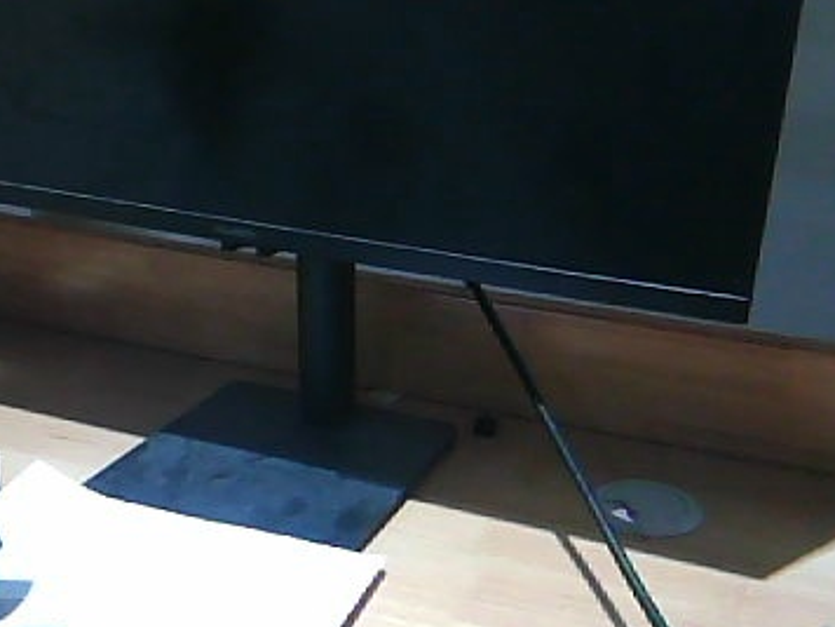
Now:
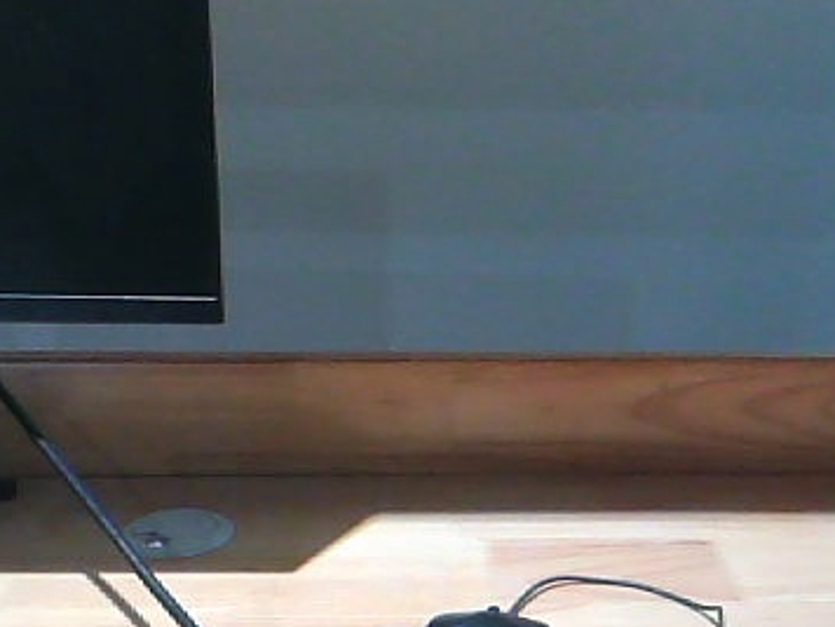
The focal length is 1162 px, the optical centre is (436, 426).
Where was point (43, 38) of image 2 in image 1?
[625, 15]
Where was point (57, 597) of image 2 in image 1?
[528, 553]
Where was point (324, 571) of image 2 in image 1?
[795, 586]
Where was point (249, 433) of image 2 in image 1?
[731, 413]
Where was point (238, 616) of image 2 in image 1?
[702, 618]
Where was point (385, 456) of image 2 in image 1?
out of view
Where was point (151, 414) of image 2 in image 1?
[635, 377]
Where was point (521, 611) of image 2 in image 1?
out of view
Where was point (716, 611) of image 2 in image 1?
out of view
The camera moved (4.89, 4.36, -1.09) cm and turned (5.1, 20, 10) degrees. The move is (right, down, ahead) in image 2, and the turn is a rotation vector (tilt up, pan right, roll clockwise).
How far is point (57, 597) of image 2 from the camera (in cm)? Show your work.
Same point in image 1: (528, 553)
Lens distortion: small
With the camera's turn undone = (528, 553) rotated by (-5.1, -20, -10) degrees = (146, 683)
Parallax in x = 146 - 57 = 89 px
Pixels from centre = 146 - 436 = -290 px
Depth = (focal length * move right - pixels from centre * move ahead) / parallax = (1162 * 4.89 - (-290) * (-1.09)) / 89 = (5682.18 - 316.1) / 89 = 5366.08 / 89 = 60.3 cm
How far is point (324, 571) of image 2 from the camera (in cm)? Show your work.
Same point in image 1: (795, 586)
Lens distortion: small
With the camera's turn undone = (795, 586) rotated by (-5.1, -20, -10) degrees = (413, 655)
Parallax in x = 413 - 324 = 89 px
Pixels from centre = 413 - 436 = -23 px
Depth = (focal length * move right - pixels from centre * move ahead) / parallax = (1162 * 4.89 - (-23) * (-1.09)) / 89 = (5682.18 - 25.07) / 89 = 5657.11 / 89 = 63.6 cm
